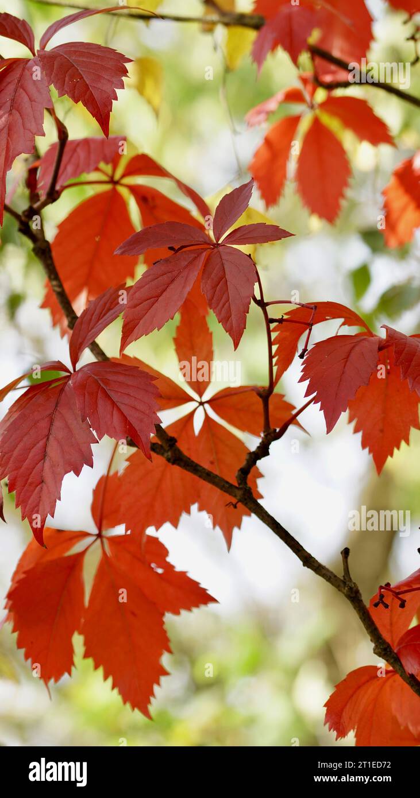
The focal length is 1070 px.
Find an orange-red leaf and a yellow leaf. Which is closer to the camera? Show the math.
Orange-red leaf: pixel (92, 249), depth ~ 70.6 cm
Yellow leaf: pixel (147, 80), depth ~ 84.3 cm
Depths: 70.6 < 84.3
Closer: orange-red leaf
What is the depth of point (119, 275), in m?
0.70
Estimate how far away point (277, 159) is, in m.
0.86
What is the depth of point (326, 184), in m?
0.85
